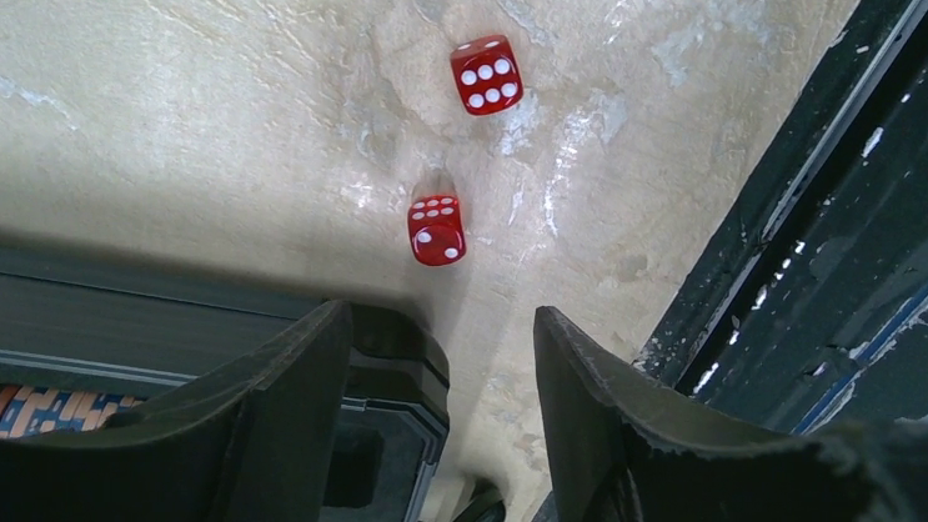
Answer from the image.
Could you estimate how far the red die at (x=486, y=71) is from the camera in metres? -> About 0.146 m.
Left or right of the gripper: the red die at (x=486, y=71)? -> Right.
